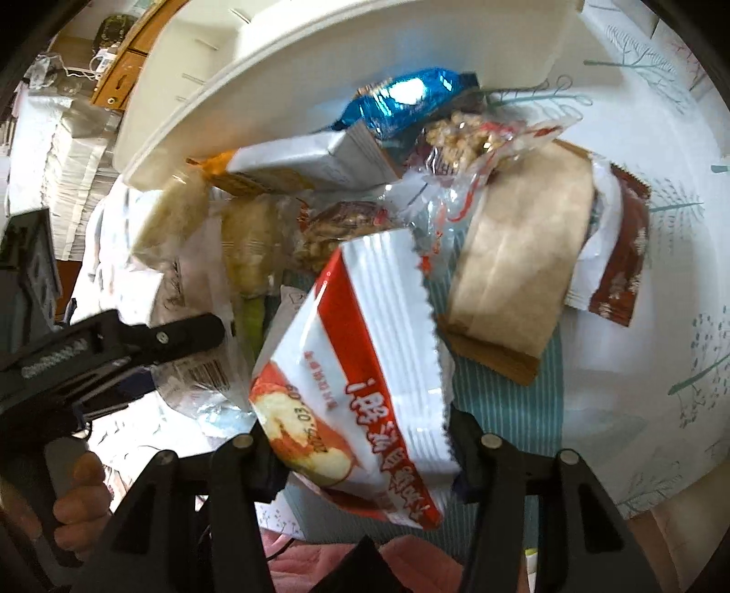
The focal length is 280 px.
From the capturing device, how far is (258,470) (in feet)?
0.229

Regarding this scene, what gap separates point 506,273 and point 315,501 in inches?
9.33

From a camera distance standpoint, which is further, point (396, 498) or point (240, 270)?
point (240, 270)

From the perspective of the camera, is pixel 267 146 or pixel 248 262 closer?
pixel 267 146

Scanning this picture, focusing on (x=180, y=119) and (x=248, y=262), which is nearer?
(x=180, y=119)

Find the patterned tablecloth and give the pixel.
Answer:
[661,227]

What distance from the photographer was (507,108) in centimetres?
11.7

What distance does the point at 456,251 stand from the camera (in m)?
0.142

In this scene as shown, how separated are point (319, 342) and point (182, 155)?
0.527ft

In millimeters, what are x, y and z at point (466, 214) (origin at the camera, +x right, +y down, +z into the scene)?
(52, -52, 135)

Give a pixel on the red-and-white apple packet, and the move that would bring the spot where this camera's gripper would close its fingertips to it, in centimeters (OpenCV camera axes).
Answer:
[365, 365], offset (-0.2, -2.3, -5.8)

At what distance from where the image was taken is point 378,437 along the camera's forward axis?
7.5 centimetres

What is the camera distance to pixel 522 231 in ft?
0.398

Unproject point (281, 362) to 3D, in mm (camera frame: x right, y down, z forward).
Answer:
(-23, 14, 73)

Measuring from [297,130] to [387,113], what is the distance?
0.210 feet

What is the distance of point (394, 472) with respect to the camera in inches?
3.07

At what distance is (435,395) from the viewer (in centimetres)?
7.1

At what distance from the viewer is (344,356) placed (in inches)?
2.78

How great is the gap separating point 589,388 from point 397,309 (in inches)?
5.68
